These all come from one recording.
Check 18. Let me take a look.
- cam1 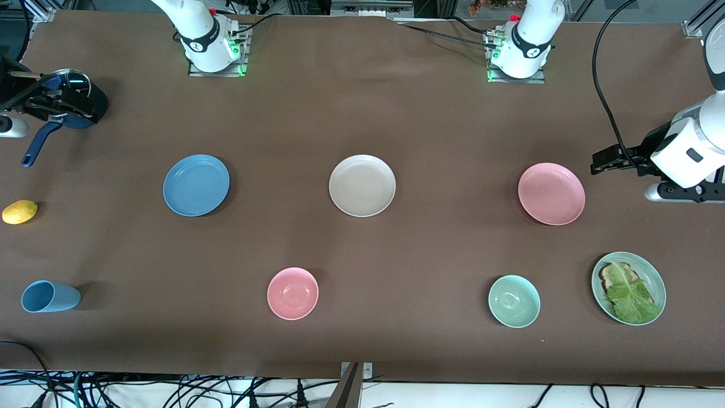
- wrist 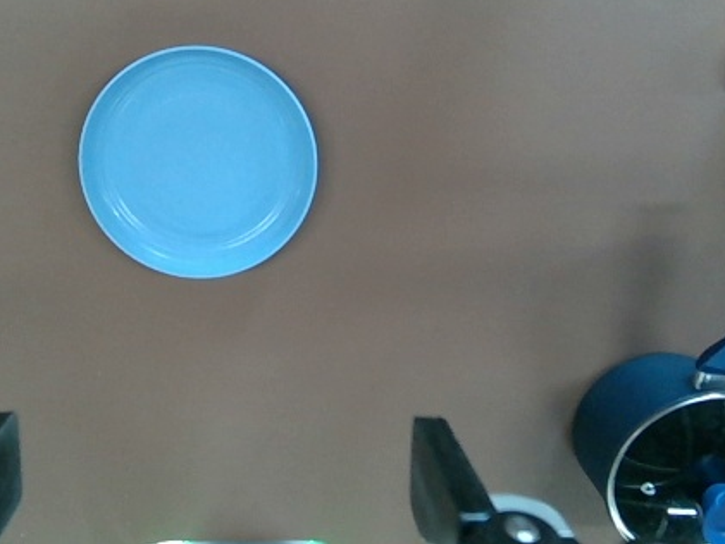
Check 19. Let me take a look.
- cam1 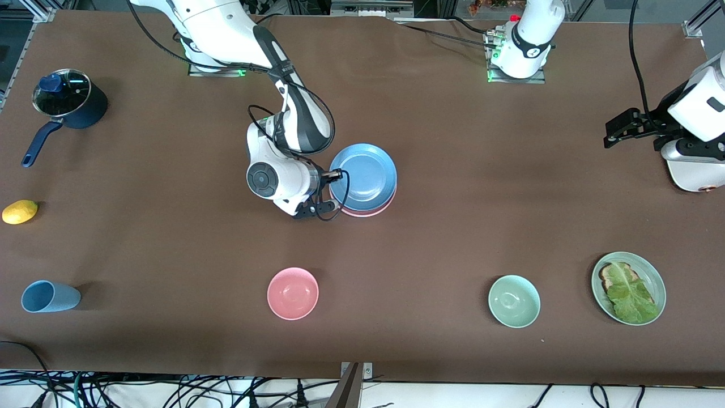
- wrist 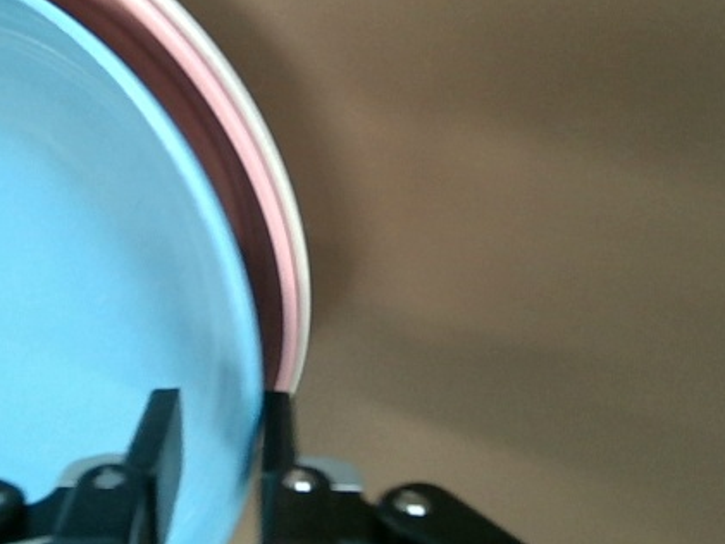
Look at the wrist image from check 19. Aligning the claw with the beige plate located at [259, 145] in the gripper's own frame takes 0.009 m to the right and 0.071 m up.
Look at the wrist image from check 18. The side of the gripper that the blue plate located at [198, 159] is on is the left.
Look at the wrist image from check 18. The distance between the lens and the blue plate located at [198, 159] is 0.570 m.
